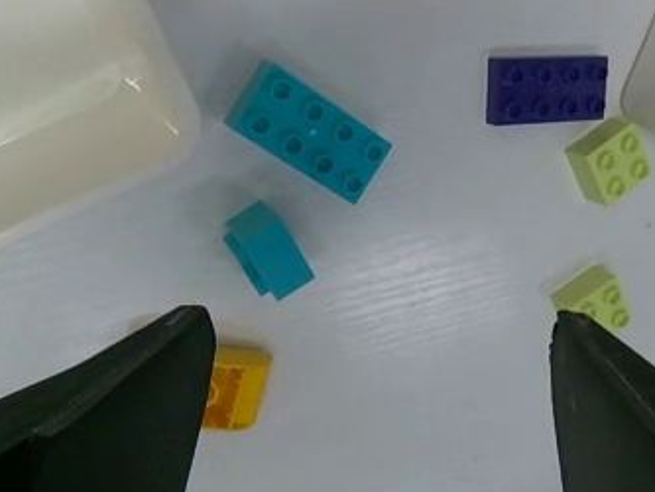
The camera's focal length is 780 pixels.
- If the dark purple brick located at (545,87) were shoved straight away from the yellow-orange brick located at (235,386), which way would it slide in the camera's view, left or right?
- Right.
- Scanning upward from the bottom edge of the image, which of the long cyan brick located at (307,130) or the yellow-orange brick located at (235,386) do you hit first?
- The yellow-orange brick.
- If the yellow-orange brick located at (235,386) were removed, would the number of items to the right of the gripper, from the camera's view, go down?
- No.
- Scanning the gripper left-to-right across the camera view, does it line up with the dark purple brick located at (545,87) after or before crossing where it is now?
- After.
